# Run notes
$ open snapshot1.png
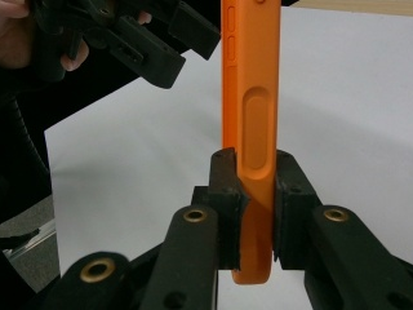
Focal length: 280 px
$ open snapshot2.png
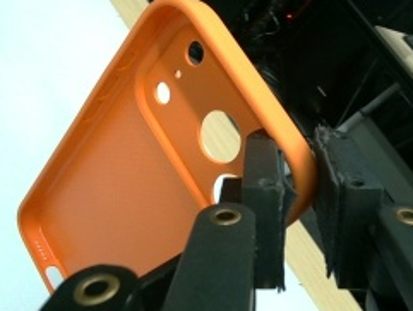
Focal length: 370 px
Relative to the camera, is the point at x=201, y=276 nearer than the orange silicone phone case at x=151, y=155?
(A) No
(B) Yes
(B)
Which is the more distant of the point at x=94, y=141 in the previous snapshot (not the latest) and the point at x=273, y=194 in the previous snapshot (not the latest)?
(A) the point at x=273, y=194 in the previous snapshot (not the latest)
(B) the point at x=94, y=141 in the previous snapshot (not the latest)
(B)
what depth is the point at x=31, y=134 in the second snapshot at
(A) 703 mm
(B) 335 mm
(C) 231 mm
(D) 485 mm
(B)
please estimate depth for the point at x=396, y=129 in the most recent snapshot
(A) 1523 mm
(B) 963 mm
(A)
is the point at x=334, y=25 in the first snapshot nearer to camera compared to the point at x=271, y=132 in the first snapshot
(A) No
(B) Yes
(A)
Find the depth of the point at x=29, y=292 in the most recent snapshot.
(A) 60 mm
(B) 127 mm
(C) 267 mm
(C)
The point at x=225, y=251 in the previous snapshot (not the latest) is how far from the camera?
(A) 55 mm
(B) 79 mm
(B)
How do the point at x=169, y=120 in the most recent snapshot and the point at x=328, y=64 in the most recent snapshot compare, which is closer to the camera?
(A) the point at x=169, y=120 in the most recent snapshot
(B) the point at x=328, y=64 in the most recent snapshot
(A)
